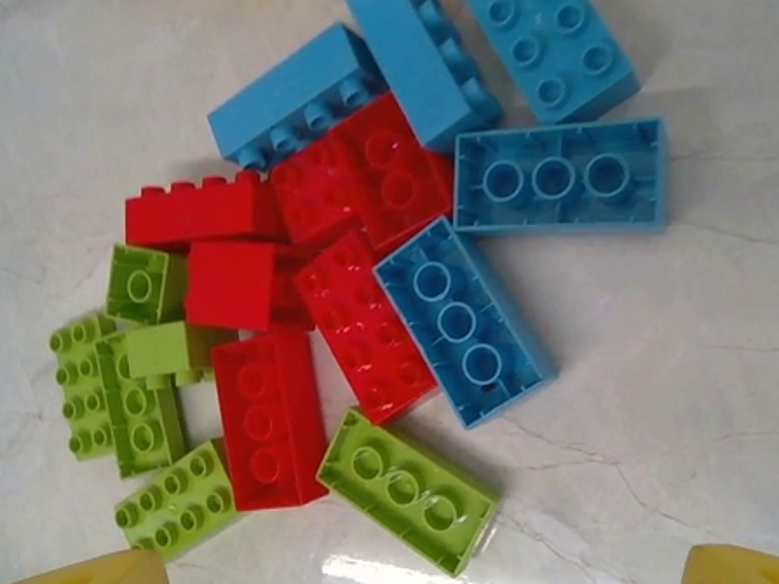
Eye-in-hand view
Operator: If a tool must reach the blue brick at 562,53 from the side facing the green lego at 391,478, is that left or right, from the camera's view?
Robot: left
Operator: Which would be the incorrect pick if the instruction was 'take the one on the left in this view', the green lego at 391,478 or the blue brick at 562,53?
Robot: the blue brick
